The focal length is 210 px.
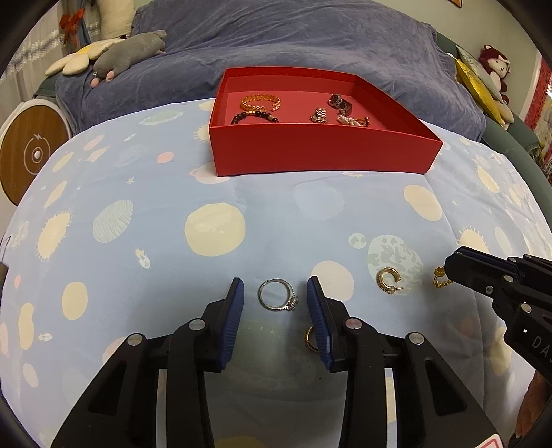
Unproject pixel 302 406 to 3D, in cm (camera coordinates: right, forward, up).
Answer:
(1.4, 8.6, -9.4)

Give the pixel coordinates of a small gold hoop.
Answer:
(309,339)

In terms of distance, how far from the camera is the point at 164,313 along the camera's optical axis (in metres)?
0.111

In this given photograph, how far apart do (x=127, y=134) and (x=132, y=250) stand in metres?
0.219

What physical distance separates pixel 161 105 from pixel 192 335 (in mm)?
877

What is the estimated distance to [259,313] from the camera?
4.61 inches

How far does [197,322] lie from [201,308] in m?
0.043

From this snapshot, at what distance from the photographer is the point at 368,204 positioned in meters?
0.171

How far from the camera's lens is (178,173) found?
0.596 feet

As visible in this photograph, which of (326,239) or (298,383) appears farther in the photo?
(326,239)

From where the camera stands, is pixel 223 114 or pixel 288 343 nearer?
pixel 288 343

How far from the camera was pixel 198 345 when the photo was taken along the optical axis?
0.068 m

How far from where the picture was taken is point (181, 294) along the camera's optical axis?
12.0 cm

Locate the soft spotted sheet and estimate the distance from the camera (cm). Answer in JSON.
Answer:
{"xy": [214, 224], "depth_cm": 15.1}

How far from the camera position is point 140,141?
8.69 inches

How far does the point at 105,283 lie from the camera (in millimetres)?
116

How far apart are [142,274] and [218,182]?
9.8 cm

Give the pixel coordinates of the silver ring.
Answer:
(277, 295)

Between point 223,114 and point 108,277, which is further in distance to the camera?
point 223,114

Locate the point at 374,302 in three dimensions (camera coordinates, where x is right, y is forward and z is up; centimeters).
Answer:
(6.3, 12.3, -4.6)
